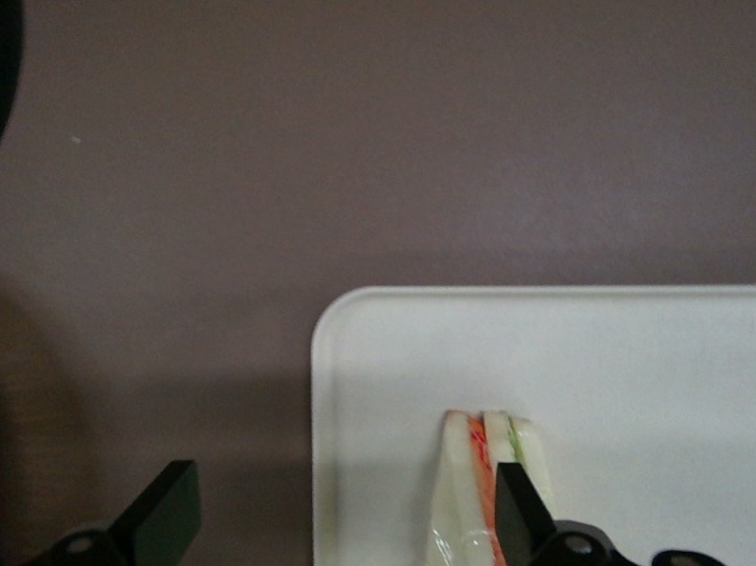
Which side of the fingers is the tray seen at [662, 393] on, and how far over?
Answer:
0.16 meters right
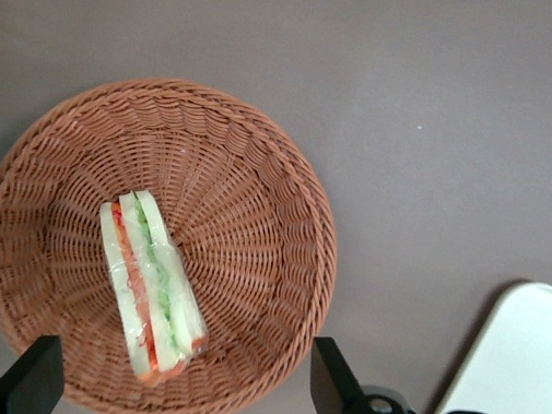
Which side of the fingers is the sandwich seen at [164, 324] on, and how far over?
Answer:
0.03 meters left
